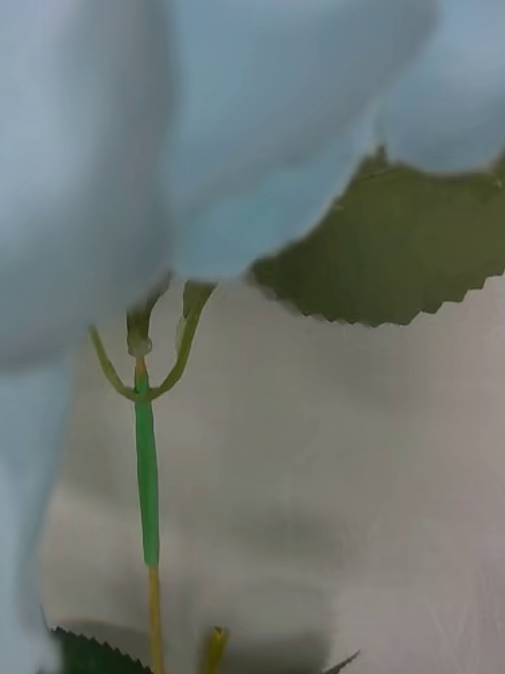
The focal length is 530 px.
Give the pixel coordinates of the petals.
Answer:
[155,90]

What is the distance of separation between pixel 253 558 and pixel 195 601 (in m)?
0.022

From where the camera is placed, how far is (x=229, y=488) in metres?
0.146

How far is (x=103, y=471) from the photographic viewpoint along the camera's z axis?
148 mm

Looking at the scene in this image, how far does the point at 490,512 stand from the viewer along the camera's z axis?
143mm

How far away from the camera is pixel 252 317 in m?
0.139

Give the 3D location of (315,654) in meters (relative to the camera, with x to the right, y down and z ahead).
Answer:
(0.019, 0.094, 0.153)

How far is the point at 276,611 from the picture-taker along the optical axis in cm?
15.2

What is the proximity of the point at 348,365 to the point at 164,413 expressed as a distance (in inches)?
2.00

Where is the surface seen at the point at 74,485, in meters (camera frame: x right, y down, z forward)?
(-0.050, 0.042, 0.149)

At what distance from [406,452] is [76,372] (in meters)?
0.091

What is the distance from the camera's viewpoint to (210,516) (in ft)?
0.486

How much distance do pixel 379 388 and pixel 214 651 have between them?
93mm

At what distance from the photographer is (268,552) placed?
149 mm

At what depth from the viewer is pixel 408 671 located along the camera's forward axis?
0.152 m
